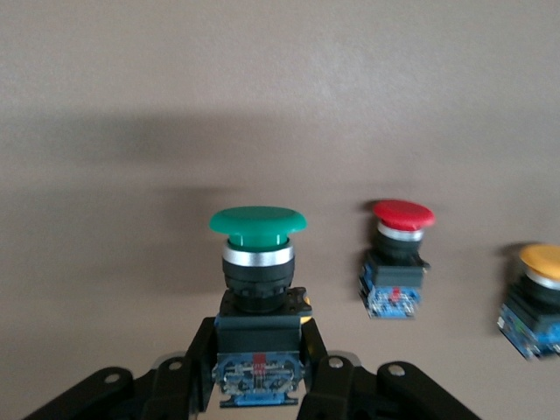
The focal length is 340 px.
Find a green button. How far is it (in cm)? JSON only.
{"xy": [258, 223], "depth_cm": 12.8}
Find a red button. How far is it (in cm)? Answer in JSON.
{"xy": [402, 214], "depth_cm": 21.4}
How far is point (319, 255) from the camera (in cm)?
24.6
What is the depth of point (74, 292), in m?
0.24
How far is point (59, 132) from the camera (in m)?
0.21
